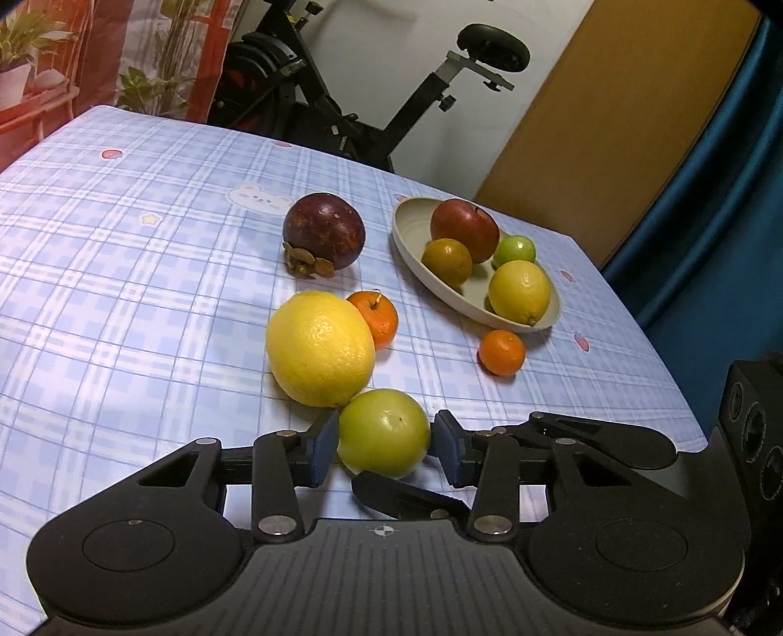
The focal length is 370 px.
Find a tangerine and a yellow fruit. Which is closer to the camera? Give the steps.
Tangerine: at (501, 350), depth: about 26.0 cm
Yellow fruit: at (319, 338), depth: about 16.5 cm
Compare the depths: 16.5 < 26.0
Answer: yellow fruit
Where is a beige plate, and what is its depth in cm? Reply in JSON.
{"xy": [411, 215], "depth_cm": 36.8}
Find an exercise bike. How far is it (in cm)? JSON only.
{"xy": [264, 67], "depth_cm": 87.9}
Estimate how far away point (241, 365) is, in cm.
19.4
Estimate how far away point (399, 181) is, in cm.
47.3
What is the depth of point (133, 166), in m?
0.273
